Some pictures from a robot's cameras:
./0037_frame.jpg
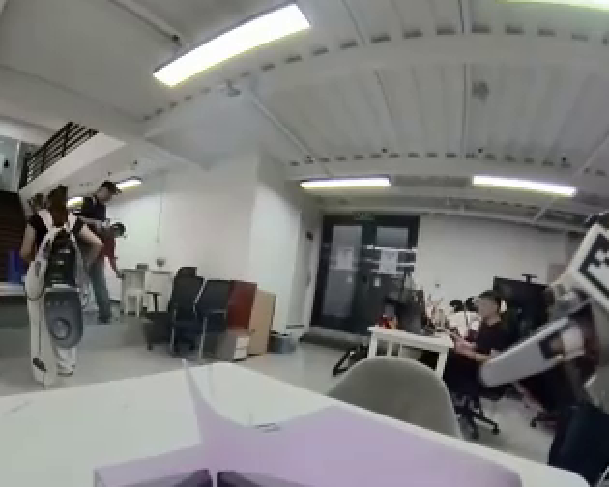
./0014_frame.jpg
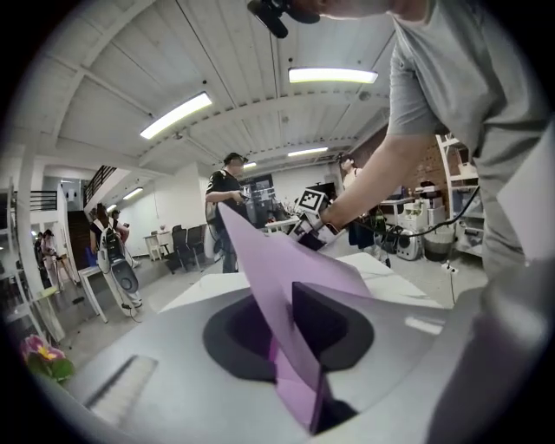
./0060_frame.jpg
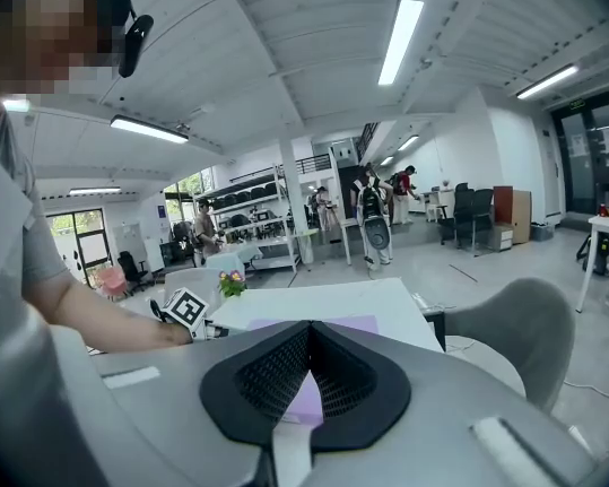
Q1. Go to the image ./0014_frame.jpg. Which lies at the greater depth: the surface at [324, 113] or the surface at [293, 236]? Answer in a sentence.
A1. Of the surface at [324, 113] and the surface at [293, 236], the more distant from the viewpoint is the surface at [324, 113].

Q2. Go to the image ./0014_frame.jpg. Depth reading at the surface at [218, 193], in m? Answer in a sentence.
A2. Relative to the camera, the surface at [218, 193] sits at a depth of 1.12 m.

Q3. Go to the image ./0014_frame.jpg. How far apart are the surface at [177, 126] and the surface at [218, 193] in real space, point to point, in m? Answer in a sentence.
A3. The surface at [218, 193] lies at a distance from the surface at [177, 126] of about 2.04 m.

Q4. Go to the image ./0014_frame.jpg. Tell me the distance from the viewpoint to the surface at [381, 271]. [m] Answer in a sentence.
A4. The camera sees the surface at [381, 271] at a depth of 0.32 m.

